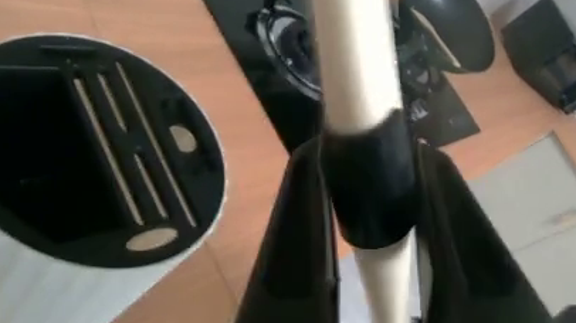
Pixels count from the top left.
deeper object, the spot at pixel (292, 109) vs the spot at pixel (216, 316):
spot at pixel (292, 109)
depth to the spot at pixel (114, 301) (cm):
22.6
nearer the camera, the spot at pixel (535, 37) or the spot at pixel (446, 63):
spot at pixel (446, 63)
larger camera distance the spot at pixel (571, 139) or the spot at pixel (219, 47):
spot at pixel (571, 139)
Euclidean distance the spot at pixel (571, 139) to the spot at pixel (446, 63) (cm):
90.3
